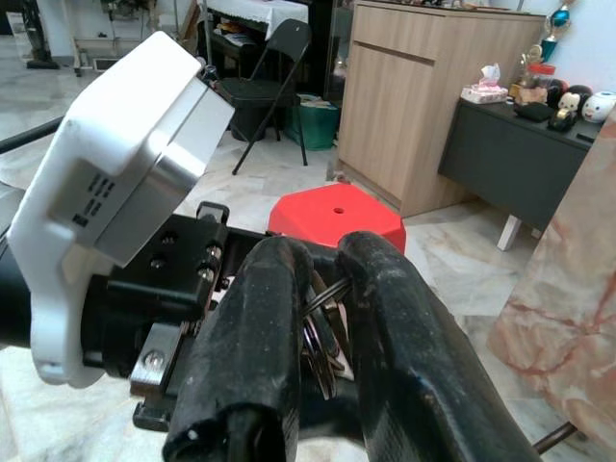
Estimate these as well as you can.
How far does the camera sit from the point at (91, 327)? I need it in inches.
About 4.6 in

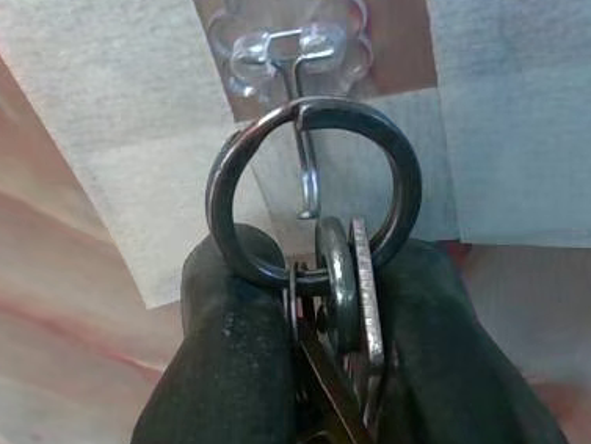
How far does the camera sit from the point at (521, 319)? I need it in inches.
About 4.8 in

